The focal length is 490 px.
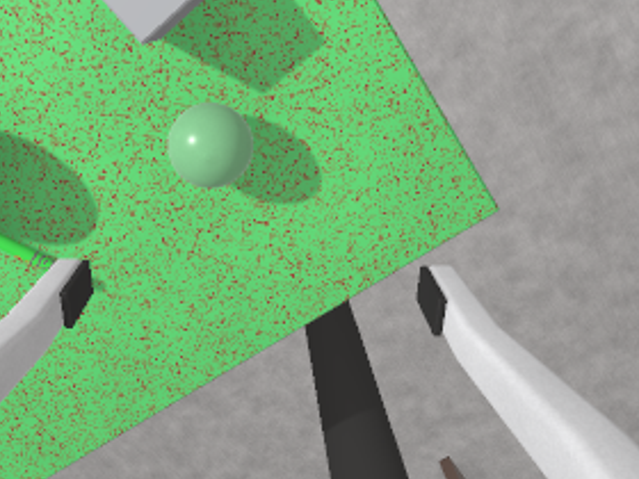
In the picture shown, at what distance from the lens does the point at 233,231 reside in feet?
0.92

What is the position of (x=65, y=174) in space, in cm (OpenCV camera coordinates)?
(-14.2, -3.6, 25.2)

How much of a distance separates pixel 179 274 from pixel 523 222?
1184mm

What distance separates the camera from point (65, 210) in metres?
0.26

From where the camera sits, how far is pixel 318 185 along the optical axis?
27.6cm

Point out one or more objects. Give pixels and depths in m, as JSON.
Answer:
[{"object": "ball", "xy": [211, 144], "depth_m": 0.215}, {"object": "pen", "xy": [3, 242], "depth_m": 0.257}]

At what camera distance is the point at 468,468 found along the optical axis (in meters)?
1.67

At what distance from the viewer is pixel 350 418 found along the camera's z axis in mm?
663

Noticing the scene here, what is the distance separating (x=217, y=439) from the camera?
150.5 centimetres

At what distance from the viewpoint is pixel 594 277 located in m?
1.42

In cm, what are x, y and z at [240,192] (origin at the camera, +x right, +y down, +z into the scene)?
(-4.6, -2.7, 27.1)

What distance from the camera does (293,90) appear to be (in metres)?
0.25
